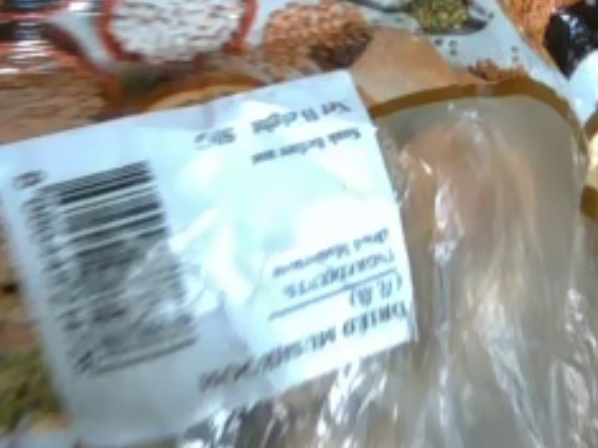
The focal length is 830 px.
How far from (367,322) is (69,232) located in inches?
1.66

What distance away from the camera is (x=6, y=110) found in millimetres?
102

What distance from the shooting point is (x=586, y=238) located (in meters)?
0.15

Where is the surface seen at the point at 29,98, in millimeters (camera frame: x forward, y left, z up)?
(103, 32, 15)

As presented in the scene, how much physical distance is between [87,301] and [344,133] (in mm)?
40

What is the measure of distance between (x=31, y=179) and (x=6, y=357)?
0.02 metres

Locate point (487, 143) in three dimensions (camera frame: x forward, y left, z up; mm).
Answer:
(132, -31, 13)

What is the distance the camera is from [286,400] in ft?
0.37

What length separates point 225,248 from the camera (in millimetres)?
106

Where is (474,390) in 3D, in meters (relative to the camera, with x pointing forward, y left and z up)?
(0.131, -0.028, -0.027)

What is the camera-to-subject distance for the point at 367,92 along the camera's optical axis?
0.12 meters

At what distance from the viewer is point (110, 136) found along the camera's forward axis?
0.10 m

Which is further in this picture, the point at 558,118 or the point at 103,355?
the point at 558,118

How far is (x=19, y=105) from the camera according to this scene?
102 mm

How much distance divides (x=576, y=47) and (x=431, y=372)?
76 millimetres

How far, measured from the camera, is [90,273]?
10.1cm

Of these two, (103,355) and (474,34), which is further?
(474,34)

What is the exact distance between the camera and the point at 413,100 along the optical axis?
0.413 ft

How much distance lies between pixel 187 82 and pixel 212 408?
0.141 ft

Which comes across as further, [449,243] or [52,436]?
[449,243]

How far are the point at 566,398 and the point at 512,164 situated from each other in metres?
0.04
